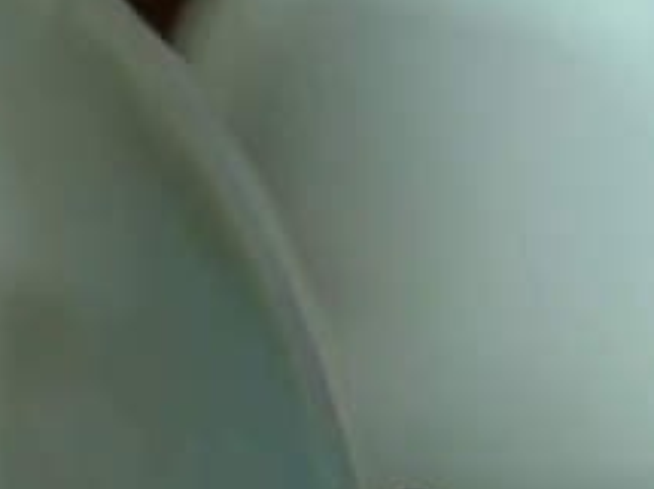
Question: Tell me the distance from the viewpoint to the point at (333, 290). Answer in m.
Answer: 0.209 metres.

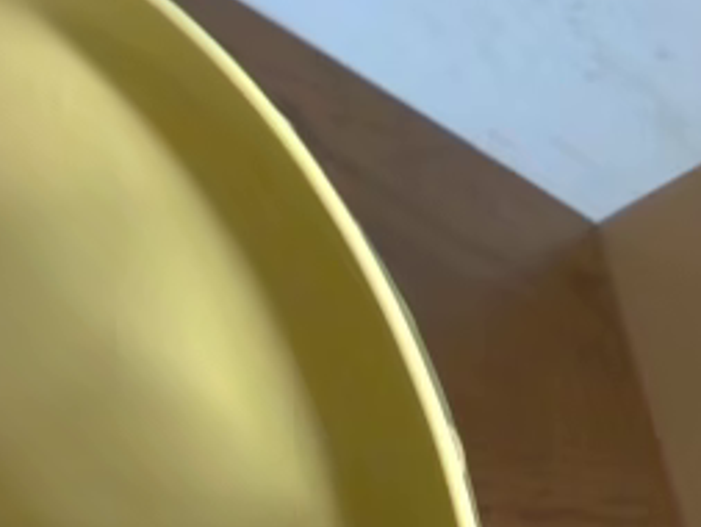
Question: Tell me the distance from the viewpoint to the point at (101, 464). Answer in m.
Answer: 0.131 metres.

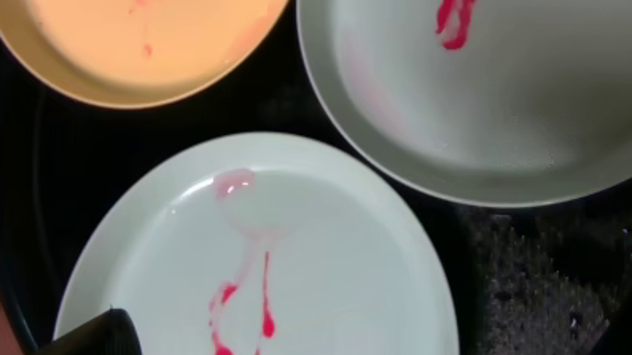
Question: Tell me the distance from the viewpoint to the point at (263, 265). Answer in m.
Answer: 0.241 metres.

